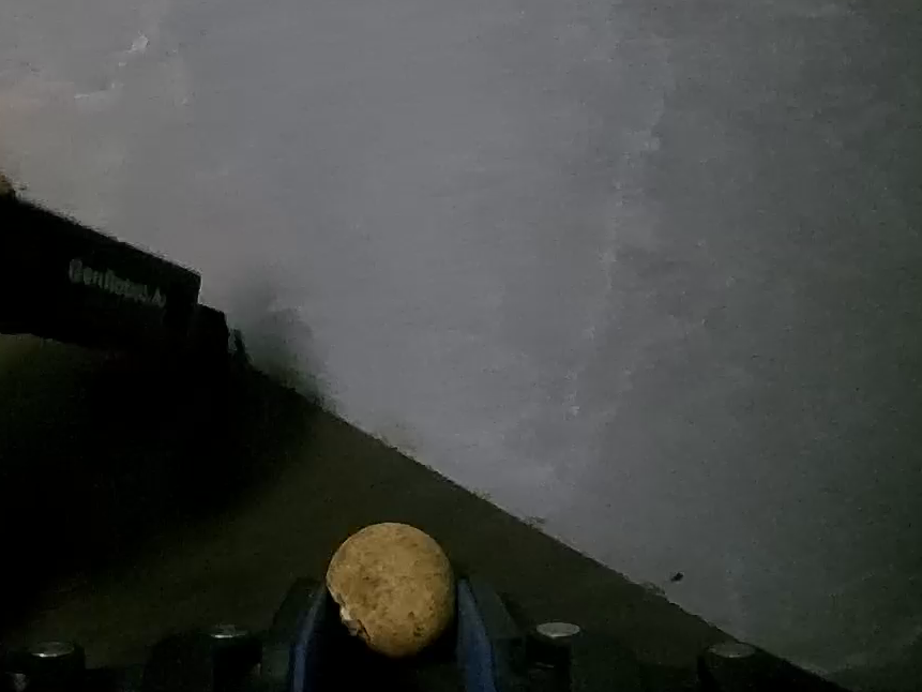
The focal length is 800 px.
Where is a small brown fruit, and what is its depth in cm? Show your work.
Location: (391, 574)
Opposite edges: (346, 540), (439, 633)
Apparent span = sqrt((439 - 346)**2 + (633 - 540)**2) = 132 px
Physical span ~ 2.4 cm
Depth = focal length * physical span / apparent span = 800 * 2.4 / 132 = 14.5 cm
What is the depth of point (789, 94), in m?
0.10
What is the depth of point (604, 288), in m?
0.15
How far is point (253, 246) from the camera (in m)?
0.23
